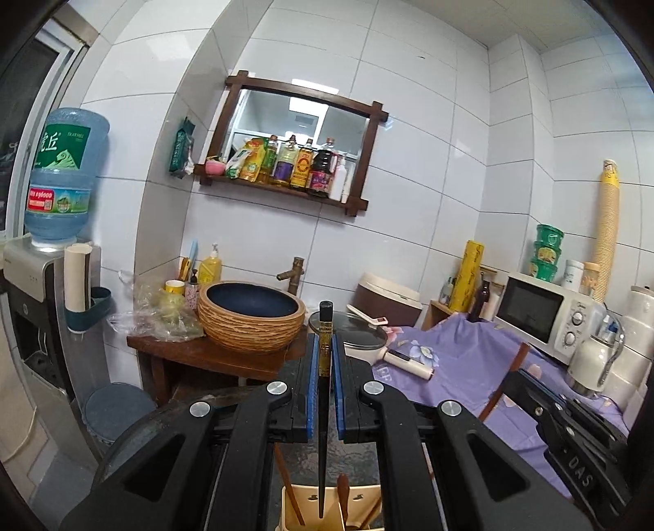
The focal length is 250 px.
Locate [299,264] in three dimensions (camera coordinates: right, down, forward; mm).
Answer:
(-112, -43, 1031)

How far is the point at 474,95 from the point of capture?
3.504 feet

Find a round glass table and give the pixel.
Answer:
[172, 417]

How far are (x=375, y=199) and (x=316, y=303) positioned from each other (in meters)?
0.563

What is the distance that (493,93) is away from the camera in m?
1.041

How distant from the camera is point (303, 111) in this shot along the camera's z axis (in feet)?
3.196

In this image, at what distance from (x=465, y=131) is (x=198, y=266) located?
5.252ft

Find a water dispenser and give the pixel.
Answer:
(40,285)

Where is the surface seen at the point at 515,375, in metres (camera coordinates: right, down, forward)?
(0.126, 0.067, 0.122)

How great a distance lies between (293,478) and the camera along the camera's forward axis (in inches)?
13.88

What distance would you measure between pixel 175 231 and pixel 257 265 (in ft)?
1.320

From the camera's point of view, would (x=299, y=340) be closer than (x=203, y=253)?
Yes

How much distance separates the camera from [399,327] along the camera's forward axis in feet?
3.209

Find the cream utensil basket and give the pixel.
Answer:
(314, 506)

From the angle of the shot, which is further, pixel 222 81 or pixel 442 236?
pixel 442 236

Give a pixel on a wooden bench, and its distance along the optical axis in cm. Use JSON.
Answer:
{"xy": [204, 355], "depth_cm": 66.8}

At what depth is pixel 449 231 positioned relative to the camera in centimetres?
122.2

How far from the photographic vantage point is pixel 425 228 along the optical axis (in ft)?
3.917

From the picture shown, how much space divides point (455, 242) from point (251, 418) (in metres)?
1.408

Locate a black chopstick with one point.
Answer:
[324, 409]

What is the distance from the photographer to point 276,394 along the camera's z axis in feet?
0.249

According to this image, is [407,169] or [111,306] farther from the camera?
[407,169]

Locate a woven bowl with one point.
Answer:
[251,314]
